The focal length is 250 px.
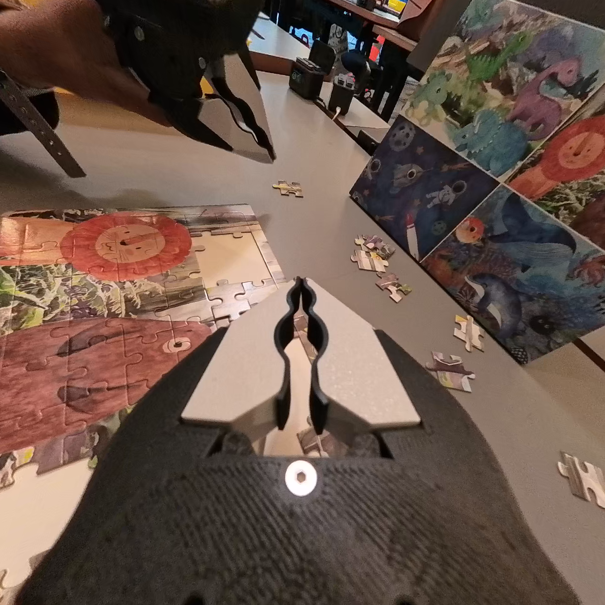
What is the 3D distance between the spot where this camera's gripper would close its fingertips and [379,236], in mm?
227

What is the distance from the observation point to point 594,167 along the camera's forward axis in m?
0.211

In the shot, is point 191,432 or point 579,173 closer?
point 191,432

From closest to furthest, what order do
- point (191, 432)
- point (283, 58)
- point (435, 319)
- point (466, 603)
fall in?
point (466, 603) < point (191, 432) < point (435, 319) < point (283, 58)

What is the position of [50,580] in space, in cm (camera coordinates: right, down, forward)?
(-4.1, 4.5, 4.1)

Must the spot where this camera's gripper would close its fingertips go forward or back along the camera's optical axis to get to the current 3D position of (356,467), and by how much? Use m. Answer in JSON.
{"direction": "back", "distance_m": 0.101}

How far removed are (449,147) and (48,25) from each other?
1.165 feet

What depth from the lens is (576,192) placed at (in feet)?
0.723

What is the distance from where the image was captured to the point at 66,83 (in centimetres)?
19.8

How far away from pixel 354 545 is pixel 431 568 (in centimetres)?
1.2

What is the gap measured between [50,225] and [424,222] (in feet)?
1.251

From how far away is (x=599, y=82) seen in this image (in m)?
0.204

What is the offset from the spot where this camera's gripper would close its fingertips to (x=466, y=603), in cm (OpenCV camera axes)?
(2.4, 5.8, -11.6)

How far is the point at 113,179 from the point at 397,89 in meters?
2.567

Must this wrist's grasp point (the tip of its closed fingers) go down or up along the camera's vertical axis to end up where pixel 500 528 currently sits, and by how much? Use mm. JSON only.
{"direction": "down", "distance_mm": 56}

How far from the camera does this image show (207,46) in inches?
5.22

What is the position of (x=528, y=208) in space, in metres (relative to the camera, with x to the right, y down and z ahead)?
(0.217, -0.090, 0.243)

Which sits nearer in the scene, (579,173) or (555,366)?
(579,173)

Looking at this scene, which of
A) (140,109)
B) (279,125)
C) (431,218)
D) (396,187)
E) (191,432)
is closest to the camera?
(191,432)

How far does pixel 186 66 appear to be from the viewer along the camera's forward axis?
18.0 cm

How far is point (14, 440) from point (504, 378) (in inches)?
14.53

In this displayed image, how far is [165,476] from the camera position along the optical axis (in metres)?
0.054

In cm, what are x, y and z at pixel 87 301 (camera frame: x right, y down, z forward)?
(-16.2, -0.1, 19.1)

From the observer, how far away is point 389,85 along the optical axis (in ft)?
7.193

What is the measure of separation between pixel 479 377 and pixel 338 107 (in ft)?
2.008

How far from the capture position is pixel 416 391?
72mm

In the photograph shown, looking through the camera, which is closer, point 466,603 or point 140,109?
point 466,603
